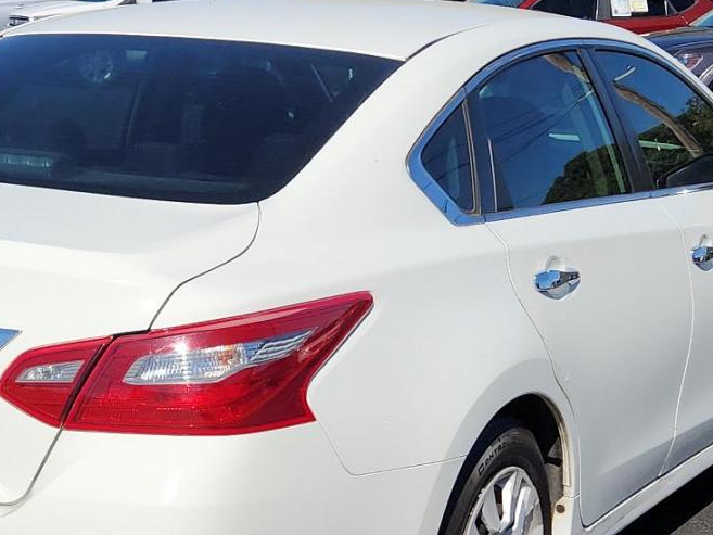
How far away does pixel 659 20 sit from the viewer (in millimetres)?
20736

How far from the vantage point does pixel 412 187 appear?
3792 mm

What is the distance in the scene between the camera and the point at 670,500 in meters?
5.89

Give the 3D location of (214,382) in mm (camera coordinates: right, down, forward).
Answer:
(-260, 210, 3102)

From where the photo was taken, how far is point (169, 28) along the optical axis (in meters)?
4.45

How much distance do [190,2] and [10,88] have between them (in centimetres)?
84

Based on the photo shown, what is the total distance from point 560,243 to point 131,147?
1070mm

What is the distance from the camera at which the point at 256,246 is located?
131 inches

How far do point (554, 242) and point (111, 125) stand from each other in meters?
1.10

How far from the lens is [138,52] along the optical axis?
434 centimetres

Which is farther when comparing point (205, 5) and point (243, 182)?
point (205, 5)

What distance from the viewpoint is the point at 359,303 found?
133 inches

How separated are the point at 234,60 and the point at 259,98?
25cm

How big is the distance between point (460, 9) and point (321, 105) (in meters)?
1.03

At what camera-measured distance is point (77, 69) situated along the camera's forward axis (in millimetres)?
4321

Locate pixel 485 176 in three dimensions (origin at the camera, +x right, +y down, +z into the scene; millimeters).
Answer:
(304, -215, 4100)

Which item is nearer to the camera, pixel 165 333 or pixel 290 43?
pixel 165 333

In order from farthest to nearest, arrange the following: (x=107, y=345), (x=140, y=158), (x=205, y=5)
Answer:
(x=205, y=5)
(x=140, y=158)
(x=107, y=345)

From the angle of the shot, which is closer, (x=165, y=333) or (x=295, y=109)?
(x=165, y=333)

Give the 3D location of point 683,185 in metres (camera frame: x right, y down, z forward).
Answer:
(0.95, -0.24, 5.09)

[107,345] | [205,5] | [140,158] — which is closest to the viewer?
[107,345]

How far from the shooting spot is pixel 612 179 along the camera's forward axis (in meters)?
4.69

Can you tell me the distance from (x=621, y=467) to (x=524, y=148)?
884 millimetres
